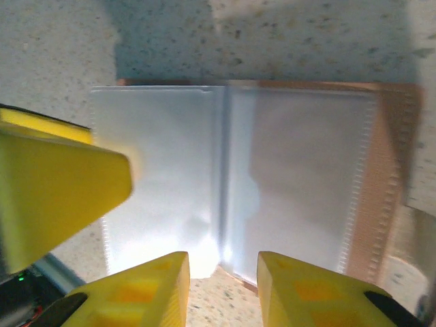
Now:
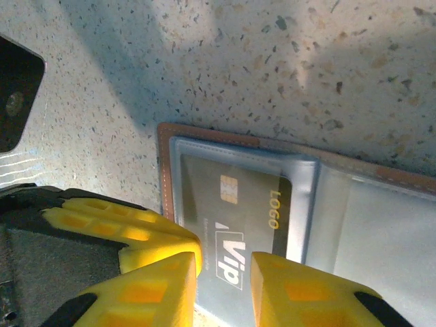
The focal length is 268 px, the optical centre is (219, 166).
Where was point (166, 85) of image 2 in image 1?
[125, 49]
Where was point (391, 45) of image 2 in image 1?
[264, 2]
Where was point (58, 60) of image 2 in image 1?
[37, 39]
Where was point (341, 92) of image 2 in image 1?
[239, 37]
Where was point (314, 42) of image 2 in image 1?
[221, 4]
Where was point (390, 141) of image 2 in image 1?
[268, 67]
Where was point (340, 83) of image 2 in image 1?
[238, 30]
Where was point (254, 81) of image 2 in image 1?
[186, 37]
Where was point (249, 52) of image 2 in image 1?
[182, 15]
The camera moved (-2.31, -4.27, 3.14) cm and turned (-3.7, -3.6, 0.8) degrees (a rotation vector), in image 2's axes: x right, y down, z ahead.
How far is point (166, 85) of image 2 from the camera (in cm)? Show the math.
Same point in image 1: (125, 49)
Lens distortion: small
With the camera's turn undone = (125, 49) rotated by (3.7, 3.6, -0.8) degrees = (139, 32)
Disparity in y = 32 − 85 = -53 px
Pixels from centre = 32 − 166 = -134 px
Depth = (focal length × move down − pixels from centre × move ahead) ÷ disparity = (268 × (-4.27) − (-134) × 3.14) ÷ (-53) = (-1144.36 − (-420.76)) ÷ (-53) = -723.6 ÷ (-53) = 13.7 cm
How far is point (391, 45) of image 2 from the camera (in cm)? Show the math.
Same point in image 1: (264, 2)
Lens distortion: small
With the camera's turn undone = (264, 2) rotated by (3.7, 3.6, -0.8) degrees = (281, -26)
Disparity in x = 281 − 391 = -110 px
Pixels from centre = 281 − 219 = 62 px
Depth = (focal length × move right − pixels from centre × move ahead) ÷ disparity = (268 × (-2.31) − 62 × 3.14) ÷ (-110) = (-619.08 − 194.68) ÷ (-110) = -813.76 ÷ (-110) = 7.4 cm
